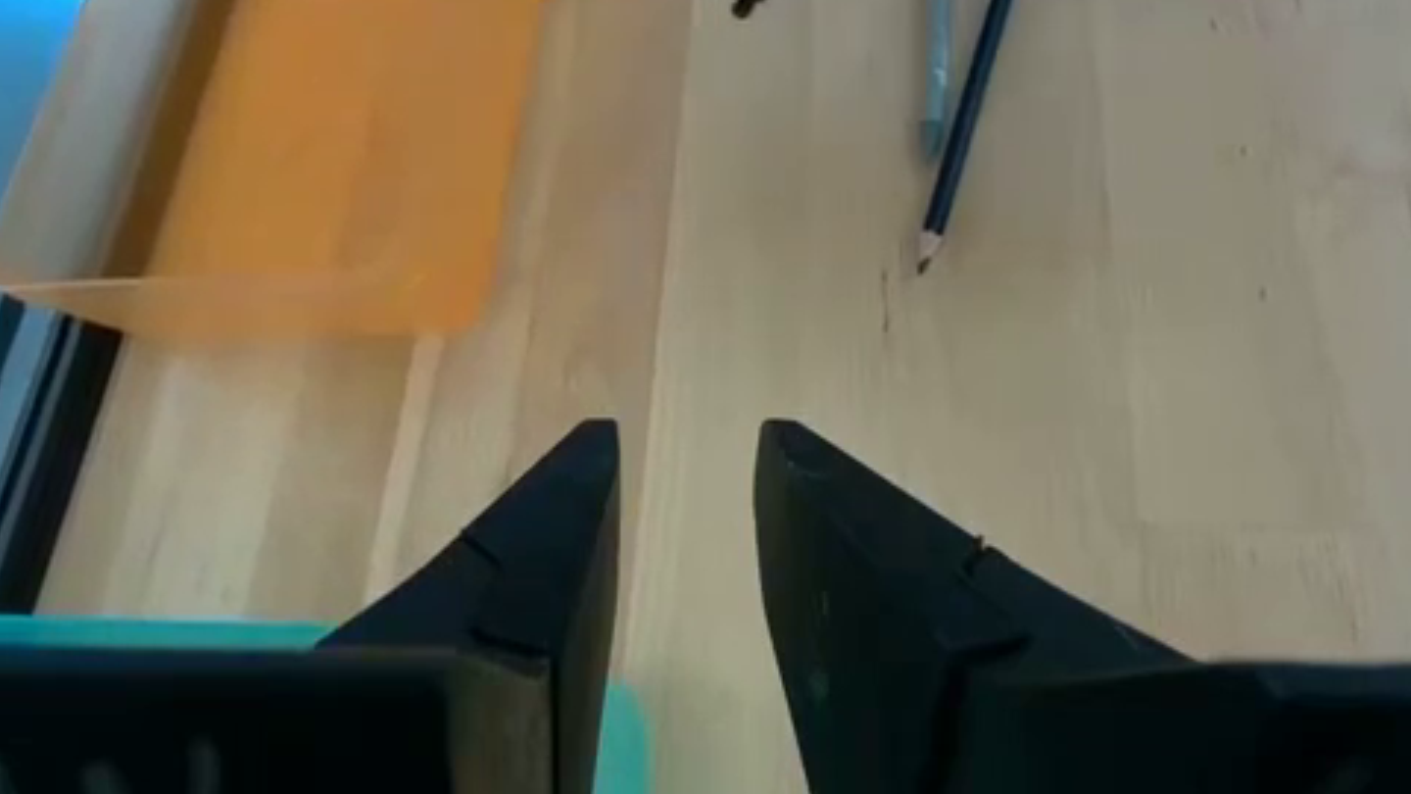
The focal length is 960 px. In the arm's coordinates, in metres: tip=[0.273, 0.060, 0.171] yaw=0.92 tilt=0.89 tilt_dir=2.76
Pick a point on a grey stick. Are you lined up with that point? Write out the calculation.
Grey stick: at (942, 48)
Going straight down, the gripper lands at: (856, 672)
Gap right in the picture ≈ 0.056 m
Gap up in the picture ≈ 0.197 m
Picture right, in the arm's axes = (cos(yaw), sin(yaw)) = (cos(0.92), sin(0.92)) = (0.606, 0.796)
Picture up, in the arm's axes = (-sin(yaw), cos(yaw)) = (-0.796, 0.606)
Move = gap right × picture right + gap up × picture up = 0.056 × (0.606, 0.796) + 0.197 × (-0.796, 0.606) = (-0.123, 0.164) m
Target = tip + move = (0.273, 0.060) + (-0.123, 0.164) = (0.150, 0.224) m
Distance to move = √((-0.123)² + 0.164²) = 0.205 m
Lined up (within 0.02 m)? 0.205 ≥ 0.02, so no
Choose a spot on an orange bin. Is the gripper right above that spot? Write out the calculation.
Orange bin: at (307, 95)
Going straight down, the gripper lands at: (856, 672)
Gap right in the picture ≈ -0.210 m
Gap up in the picture ≈ 0.253 m
Picture right, in the arm's axes = (cos(yaw), sin(yaw)) = (cos(0.92), sin(0.92)) = (0.606, 0.796)
Picture up, in the arm's axes = (-sin(yaw), cos(yaw)) = (-0.796, 0.606)
Move = gap right × picture right + gap up × picture up = -0.210 × (0.606, 0.796) + 0.253 × (-0.796, 0.606) = (-0.329, -0.014) m
Target = tip + move = (0.273, 0.060) + (-0.329, -0.014) = (-0.056, 0.046) m
Distance to move = √((-0.329)² + (-0.014)²) = 0.329 m
Lined up (within 0.02 m)? 0.329 ≥ 0.02, so no
